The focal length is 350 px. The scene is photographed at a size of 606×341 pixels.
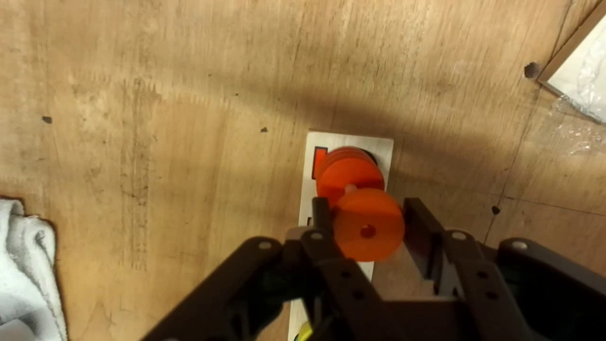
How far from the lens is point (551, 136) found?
21.8 centimetres

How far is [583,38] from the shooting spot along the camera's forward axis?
189mm

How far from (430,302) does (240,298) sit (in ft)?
0.17

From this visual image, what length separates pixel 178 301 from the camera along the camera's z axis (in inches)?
10.27

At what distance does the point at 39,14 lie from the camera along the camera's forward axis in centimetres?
21.1

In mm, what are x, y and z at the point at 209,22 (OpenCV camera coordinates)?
(-57, -90, 208)

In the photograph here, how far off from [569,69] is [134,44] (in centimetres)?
25.3

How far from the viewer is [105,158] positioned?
234 millimetres

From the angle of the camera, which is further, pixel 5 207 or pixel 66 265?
pixel 66 265

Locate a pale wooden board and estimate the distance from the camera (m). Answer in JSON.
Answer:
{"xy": [350, 138], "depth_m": 0.217}

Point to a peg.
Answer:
(350, 189)

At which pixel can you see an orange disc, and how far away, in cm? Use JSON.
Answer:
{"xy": [374, 244], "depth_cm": 15.8}

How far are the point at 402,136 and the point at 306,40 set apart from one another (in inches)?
3.32

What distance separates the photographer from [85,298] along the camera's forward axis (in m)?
0.26

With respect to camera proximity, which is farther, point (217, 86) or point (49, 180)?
point (49, 180)

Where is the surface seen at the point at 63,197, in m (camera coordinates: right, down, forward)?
(-0.168, 0.017, 0.242)

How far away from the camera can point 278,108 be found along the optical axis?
220mm

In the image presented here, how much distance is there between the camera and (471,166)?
225 mm

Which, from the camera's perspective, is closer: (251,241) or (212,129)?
(251,241)

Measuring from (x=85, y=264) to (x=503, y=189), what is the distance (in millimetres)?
299
